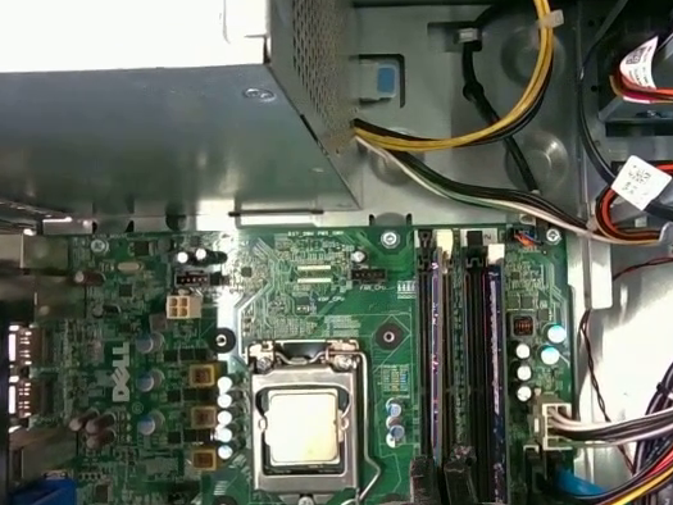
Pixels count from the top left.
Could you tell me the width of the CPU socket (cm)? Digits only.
4.7
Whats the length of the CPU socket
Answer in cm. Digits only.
6.5
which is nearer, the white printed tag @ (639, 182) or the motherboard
white printed tag
